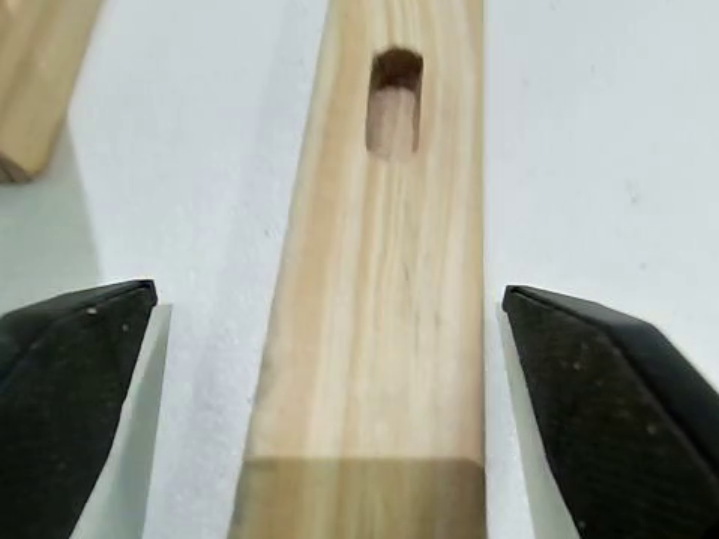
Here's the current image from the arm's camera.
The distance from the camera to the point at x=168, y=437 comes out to 0.093 metres.
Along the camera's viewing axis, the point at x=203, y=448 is 0.093 metres out.
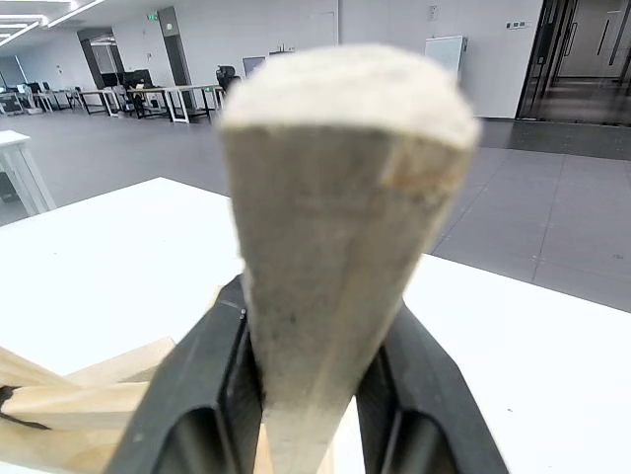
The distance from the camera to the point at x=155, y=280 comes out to 0.340 metres.
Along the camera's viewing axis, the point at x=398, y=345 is 0.061 metres out.
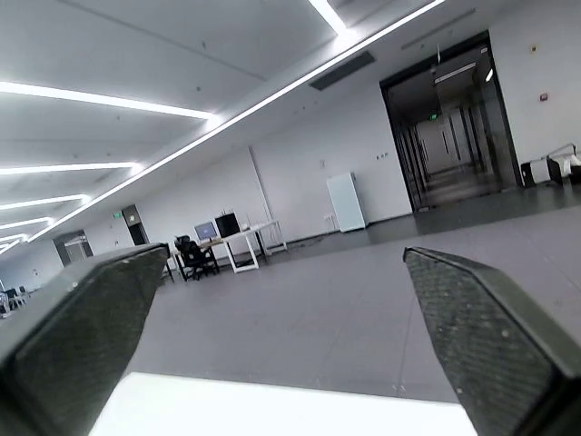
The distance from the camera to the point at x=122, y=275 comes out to 0.072 metres.
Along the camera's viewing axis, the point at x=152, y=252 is 0.087 metres out.
